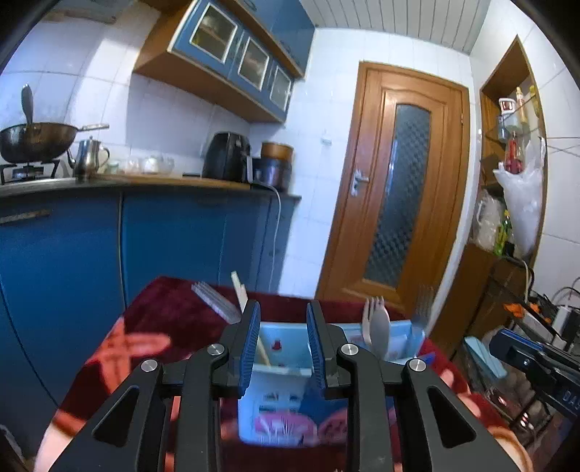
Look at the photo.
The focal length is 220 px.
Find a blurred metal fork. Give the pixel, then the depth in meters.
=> [214, 301], 0.17m
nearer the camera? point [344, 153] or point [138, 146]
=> Point [138, 146] is closest.
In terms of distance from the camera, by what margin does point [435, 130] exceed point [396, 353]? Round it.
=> Around 0.89m, I think.
